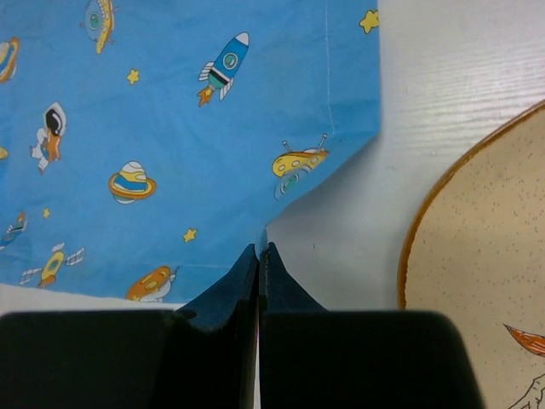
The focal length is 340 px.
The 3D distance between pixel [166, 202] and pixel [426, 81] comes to 19 cm.
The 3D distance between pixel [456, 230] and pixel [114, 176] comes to 26 cm.
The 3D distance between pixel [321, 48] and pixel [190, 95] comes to 10 cm.
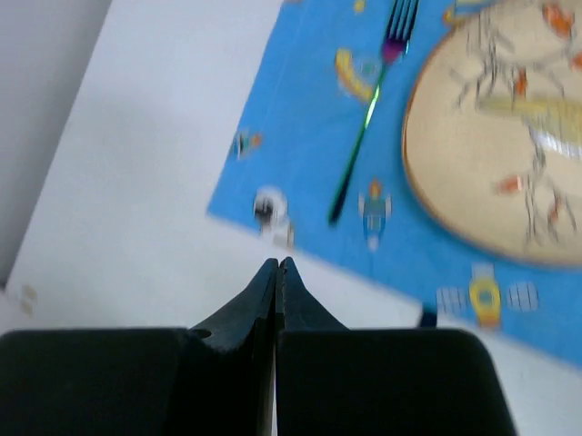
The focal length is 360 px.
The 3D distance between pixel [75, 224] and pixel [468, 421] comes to 48 cm.
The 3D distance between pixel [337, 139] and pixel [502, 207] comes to 14 cm.
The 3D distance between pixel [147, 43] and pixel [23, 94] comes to 16 cm.
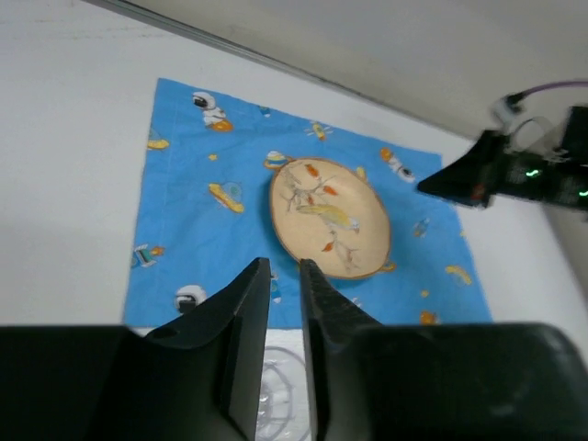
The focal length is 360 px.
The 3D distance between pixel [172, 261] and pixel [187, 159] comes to 15 cm.
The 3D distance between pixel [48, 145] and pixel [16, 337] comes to 46 cm.
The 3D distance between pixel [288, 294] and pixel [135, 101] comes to 33 cm.
